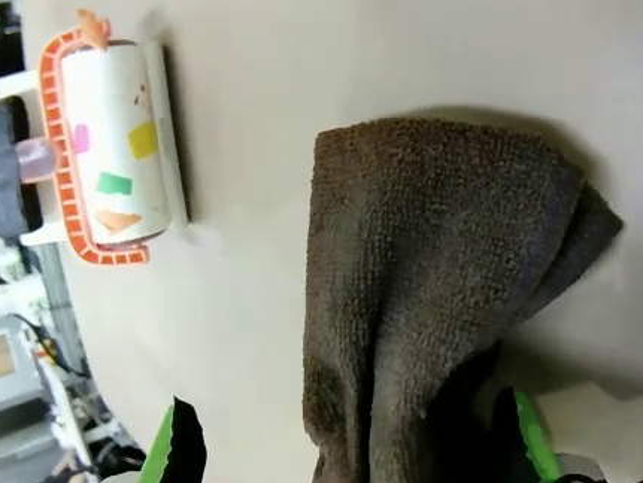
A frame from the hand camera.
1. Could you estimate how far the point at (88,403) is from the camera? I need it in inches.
81.0 inches
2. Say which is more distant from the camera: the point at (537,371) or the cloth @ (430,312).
the point at (537,371)
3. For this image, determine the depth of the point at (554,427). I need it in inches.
5.9 inches
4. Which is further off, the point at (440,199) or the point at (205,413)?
the point at (205,413)
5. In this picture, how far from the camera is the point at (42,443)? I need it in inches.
168.9 inches
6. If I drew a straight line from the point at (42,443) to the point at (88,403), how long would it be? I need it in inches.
117.1 inches
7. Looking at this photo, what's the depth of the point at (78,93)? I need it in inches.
10.1 inches
